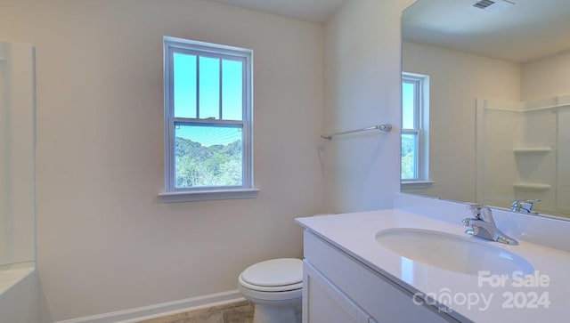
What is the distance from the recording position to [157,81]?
172cm

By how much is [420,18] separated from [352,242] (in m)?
1.17

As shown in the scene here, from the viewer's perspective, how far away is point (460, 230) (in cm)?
98

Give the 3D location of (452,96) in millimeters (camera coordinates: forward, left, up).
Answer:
(1143, -767, 297)

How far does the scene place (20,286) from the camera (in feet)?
4.43

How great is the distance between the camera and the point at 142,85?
1682mm

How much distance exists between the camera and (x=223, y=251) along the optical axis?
1.88 m

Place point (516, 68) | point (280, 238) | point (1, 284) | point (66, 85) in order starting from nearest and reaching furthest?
1. point (516, 68)
2. point (1, 284)
3. point (66, 85)
4. point (280, 238)

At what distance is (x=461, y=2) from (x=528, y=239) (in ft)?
3.23

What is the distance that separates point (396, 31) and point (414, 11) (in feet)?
0.41

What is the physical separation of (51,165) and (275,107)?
1.50m

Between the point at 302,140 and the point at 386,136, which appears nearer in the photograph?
the point at 386,136

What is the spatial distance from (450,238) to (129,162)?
5.99ft

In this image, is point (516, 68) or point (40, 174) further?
point (40, 174)

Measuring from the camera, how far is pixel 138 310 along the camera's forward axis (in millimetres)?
1679

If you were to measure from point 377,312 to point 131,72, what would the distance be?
1887mm

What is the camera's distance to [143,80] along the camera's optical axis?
1.68 metres

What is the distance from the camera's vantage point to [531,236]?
2.68 feet

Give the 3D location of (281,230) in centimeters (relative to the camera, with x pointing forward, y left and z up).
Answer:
(205, 3, -56)

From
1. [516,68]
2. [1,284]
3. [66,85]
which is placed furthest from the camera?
[66,85]

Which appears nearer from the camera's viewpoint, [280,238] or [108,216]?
[108,216]

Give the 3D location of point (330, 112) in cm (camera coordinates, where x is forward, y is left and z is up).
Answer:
(205, -38, 40)

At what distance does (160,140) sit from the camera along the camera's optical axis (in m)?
1.73
